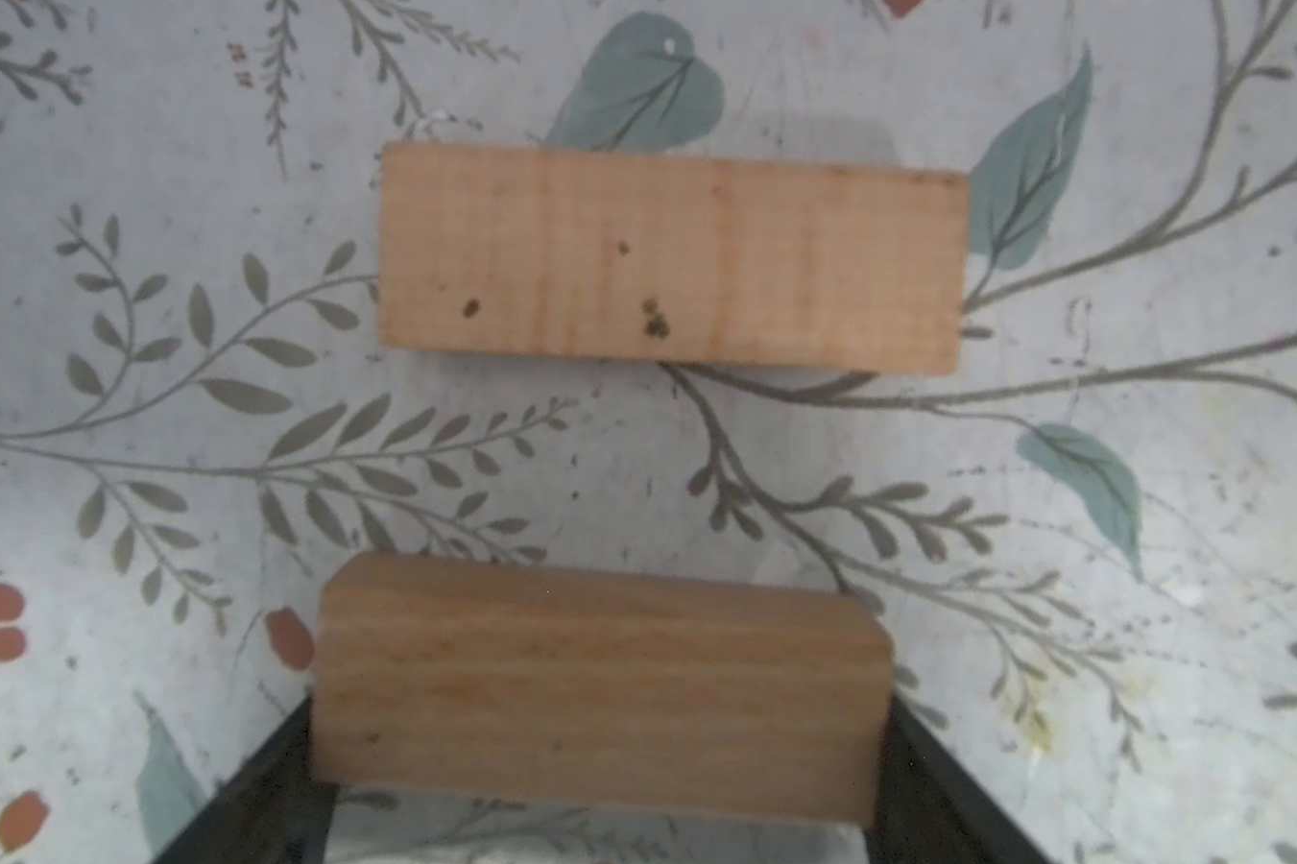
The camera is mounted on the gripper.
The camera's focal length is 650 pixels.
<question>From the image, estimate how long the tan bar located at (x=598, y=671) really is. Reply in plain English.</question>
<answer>The physical length of the tan bar located at (x=598, y=671) comes to roughly 0.076 meters.</answer>
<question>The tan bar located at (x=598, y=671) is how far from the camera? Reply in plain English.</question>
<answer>The range from the camera to the tan bar located at (x=598, y=671) is 0.085 meters.</answer>
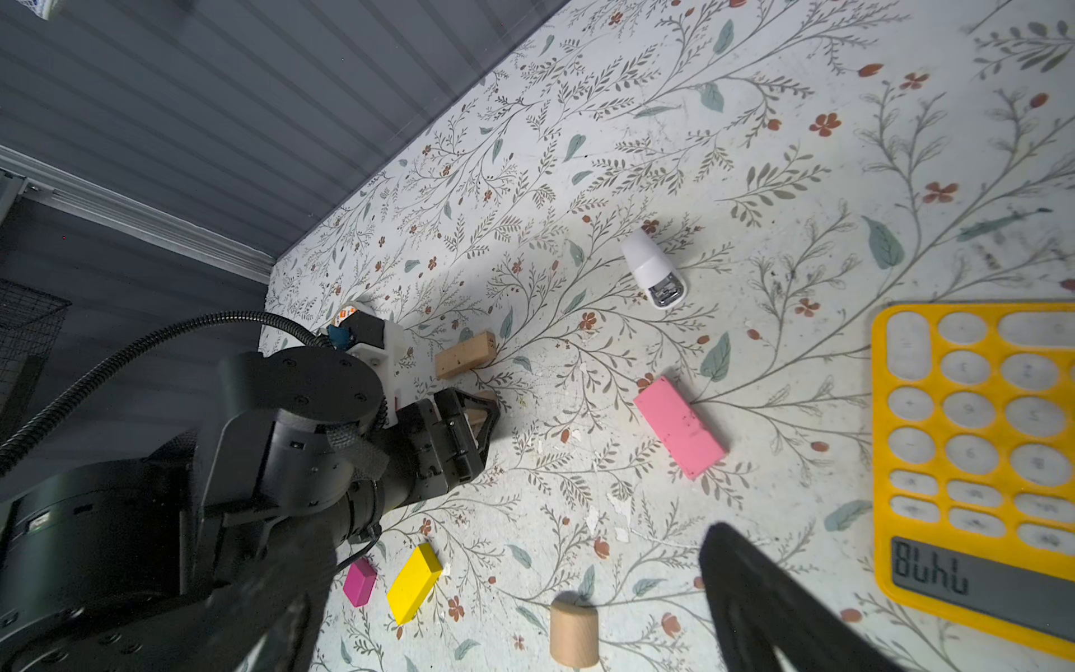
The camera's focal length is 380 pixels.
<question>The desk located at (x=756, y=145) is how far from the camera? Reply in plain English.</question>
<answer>The range from the camera to the desk located at (x=756, y=145) is 0.284 meters.</answer>
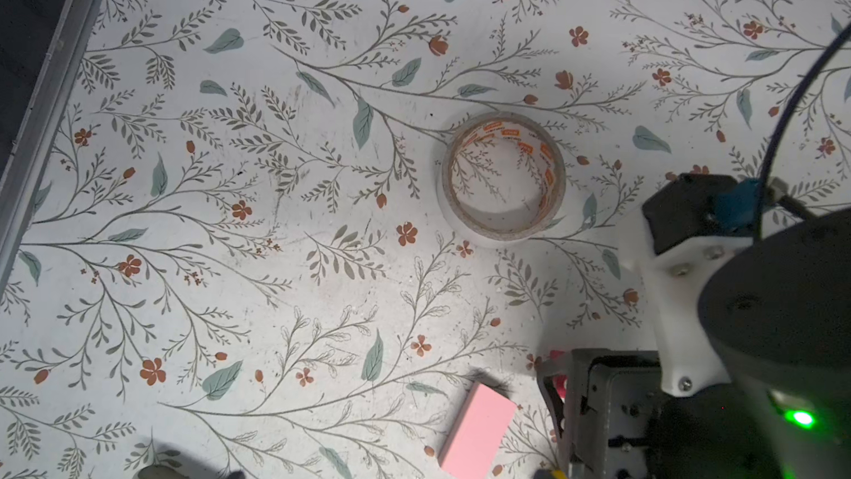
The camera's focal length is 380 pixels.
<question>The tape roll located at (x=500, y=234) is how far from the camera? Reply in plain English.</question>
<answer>The range from the camera to the tape roll located at (x=500, y=234) is 0.264 meters.</answer>
